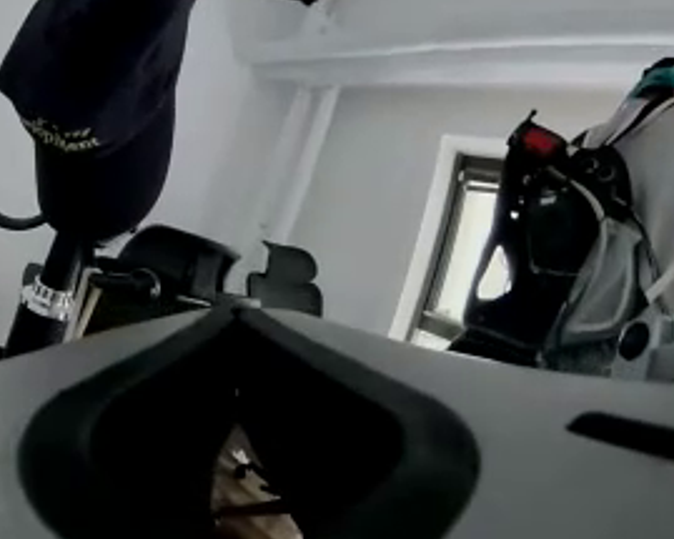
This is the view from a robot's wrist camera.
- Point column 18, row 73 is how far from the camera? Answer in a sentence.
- The distance from the camera to point column 18, row 73 is 0.14 m.
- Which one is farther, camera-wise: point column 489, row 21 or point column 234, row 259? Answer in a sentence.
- Between point column 234, row 259 and point column 489, row 21, the one that lies farther from the camera is point column 489, row 21.
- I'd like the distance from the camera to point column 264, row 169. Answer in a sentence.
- In camera coordinates, point column 264, row 169 has a depth of 2.12 m.
